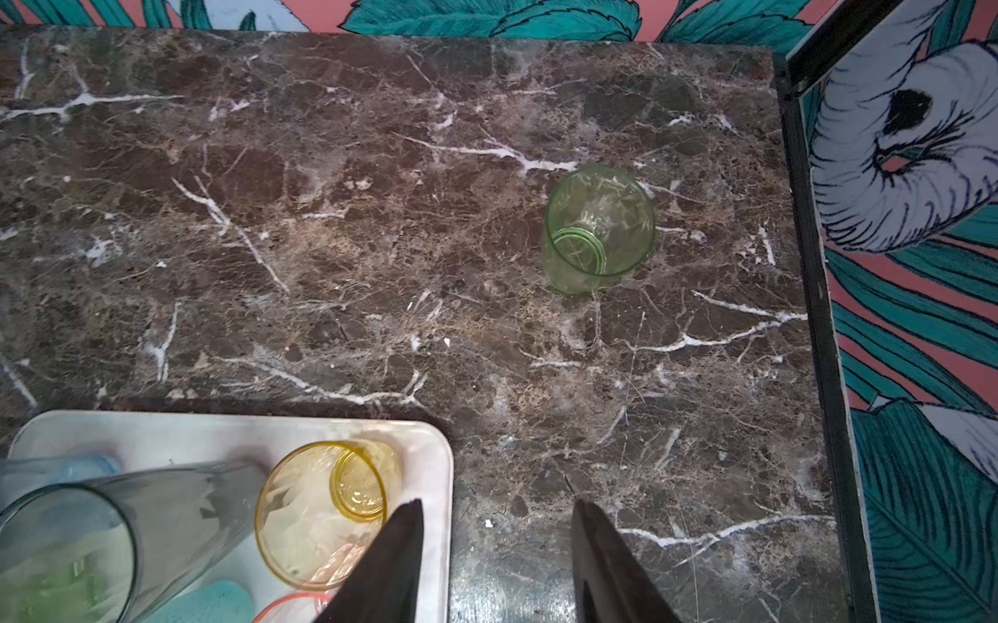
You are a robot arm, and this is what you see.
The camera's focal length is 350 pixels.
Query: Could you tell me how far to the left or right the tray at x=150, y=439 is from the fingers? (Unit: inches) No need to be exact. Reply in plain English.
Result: The arm's lateral step to align the jaws with the tray at x=150, y=439 is 12 in left.
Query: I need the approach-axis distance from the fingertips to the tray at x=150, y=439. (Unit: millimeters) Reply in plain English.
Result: In the gripper's forward direction, the gap from the tips to the tray at x=150, y=439 measures 170 mm.
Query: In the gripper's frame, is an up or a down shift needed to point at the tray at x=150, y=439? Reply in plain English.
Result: For pointing at the tray at x=150, y=439, the required vertical shift in the end effector's frame is down.
